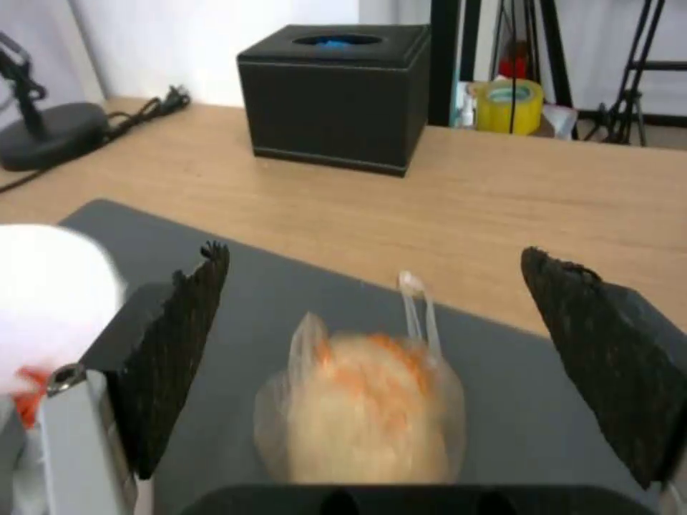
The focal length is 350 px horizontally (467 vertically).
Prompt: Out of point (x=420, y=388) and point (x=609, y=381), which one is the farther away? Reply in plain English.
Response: Point (x=420, y=388) is farther.

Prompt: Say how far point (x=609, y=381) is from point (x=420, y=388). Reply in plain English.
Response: Just about 2.9 inches.

